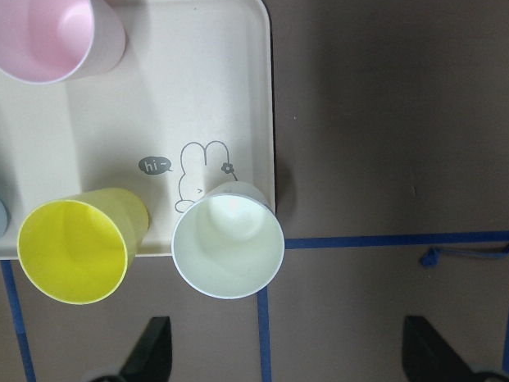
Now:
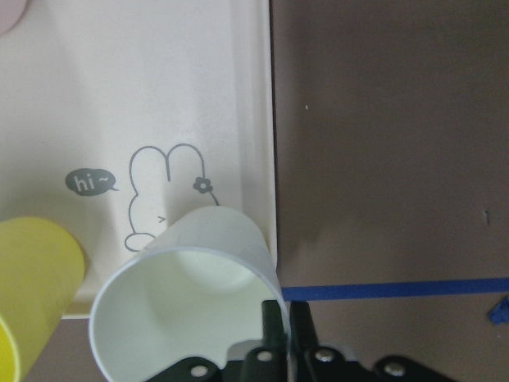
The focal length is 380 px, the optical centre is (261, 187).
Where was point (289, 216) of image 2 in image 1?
[284, 189]
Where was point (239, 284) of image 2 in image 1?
[250, 234]
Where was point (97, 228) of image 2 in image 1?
[157, 196]
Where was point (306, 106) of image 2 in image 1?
[294, 117]
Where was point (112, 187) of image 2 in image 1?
[169, 169]
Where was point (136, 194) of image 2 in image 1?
[184, 174]
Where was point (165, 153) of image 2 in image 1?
[204, 147]
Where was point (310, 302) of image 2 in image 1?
[298, 249]
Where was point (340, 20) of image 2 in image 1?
[315, 64]
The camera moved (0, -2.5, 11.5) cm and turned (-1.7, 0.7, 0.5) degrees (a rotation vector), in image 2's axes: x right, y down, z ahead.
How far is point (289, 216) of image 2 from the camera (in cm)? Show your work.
In image 1: (284, 189)
Lens distortion: small
Without the rotation = (284, 189) rotated by (1.7, -0.7, -0.5) degrees = (279, 178)
Parallax in y = 178 - 216 = -38 px
Pixels from centre = 178 - 187 = -9 px
Depth = (focal length * move down - pixels from centre * move ahead) / parallax = (380 * (-2.5) - (-9) * 11.5) / (-38) = (-950 - (-103.5)) / (-38) = -846.5 / (-38) = 22.3 cm
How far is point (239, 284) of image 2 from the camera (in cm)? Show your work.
In image 1: (250, 234)
Lens distortion: small
Without the rotation = (250, 234) rotated by (1.7, -0.7, -0.5) degrees = (246, 223)
Parallax in y = 223 - 284 = -61 px
Pixels from centre = 223 - 187 = 36 px
Depth = (focal length * move down - pixels from centre * move ahead) / parallax = (380 * (-2.5) - 36 * 11.5) / (-61) = (-950 - 414) / (-61) = -1364 / (-61) = 22.4 cm
